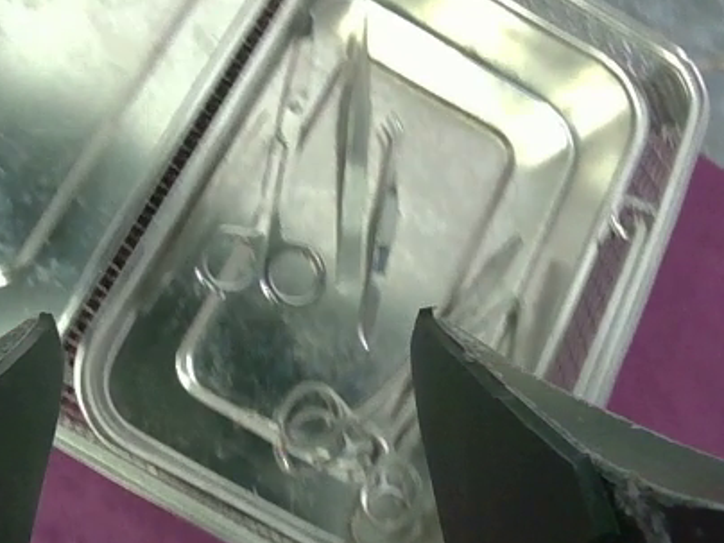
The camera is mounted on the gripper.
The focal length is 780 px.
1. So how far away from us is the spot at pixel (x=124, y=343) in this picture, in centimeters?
30.4 cm
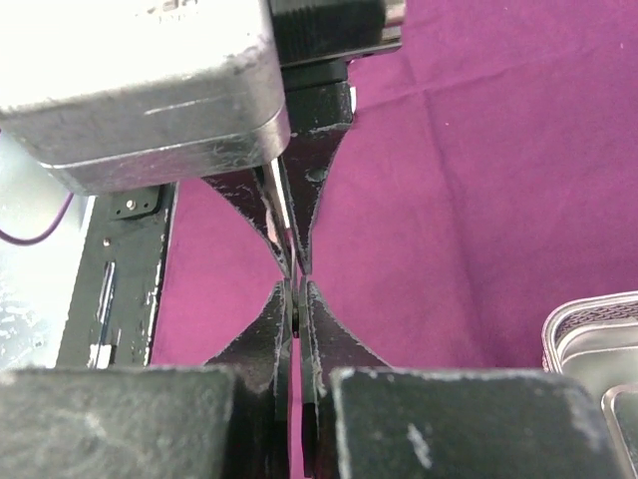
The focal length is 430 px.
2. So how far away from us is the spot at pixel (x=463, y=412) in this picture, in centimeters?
3.2 cm
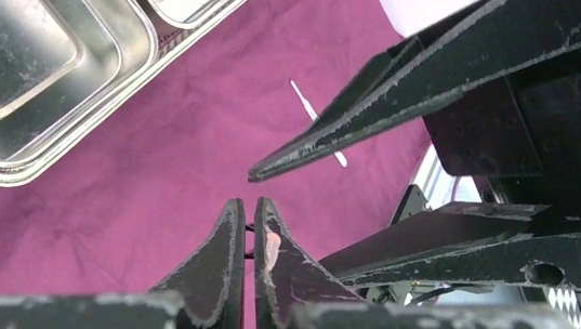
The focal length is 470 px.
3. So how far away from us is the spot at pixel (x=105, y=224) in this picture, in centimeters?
34.2 cm
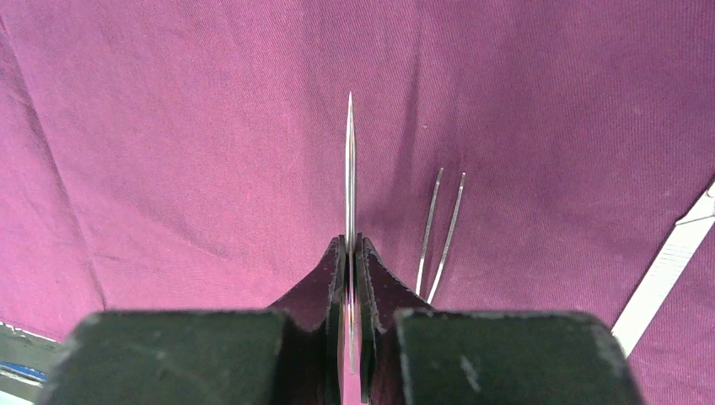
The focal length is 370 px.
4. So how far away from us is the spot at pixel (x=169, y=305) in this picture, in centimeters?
22.4 cm
